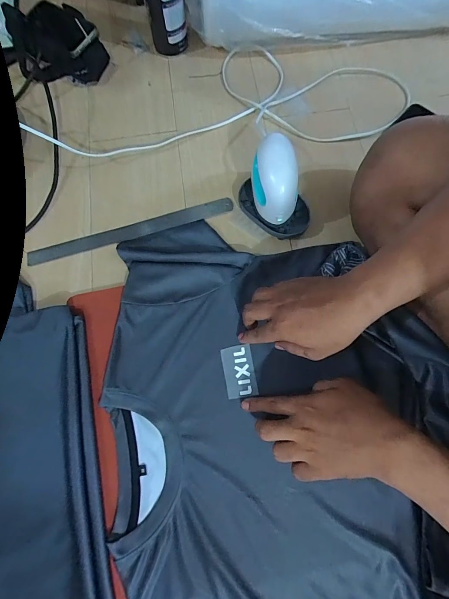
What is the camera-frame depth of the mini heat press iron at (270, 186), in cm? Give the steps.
Edges: (266, 135), (292, 239)
True size parallel to the image plane: about 14.5 cm
Size in the image = sqrt((292 - 266)^2 + (239 - 135)^2) = 107 px
Focal length: about 300 px
Distance from the camera = focal length * true size / size in the image = 300 * 14.5 / 107 = 40.7 cm
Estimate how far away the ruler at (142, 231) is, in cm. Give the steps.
Edges: (26, 260), (233, 204)
True size parallel to the image plane: about 33.3 cm
Size in the image = sqrt((233 - 26)^2 + (260 - 204)^2) = 214 px
Distance from the camera = focal length * true size / size in the image = 300 * 33.3 / 214 = 46.7 cm
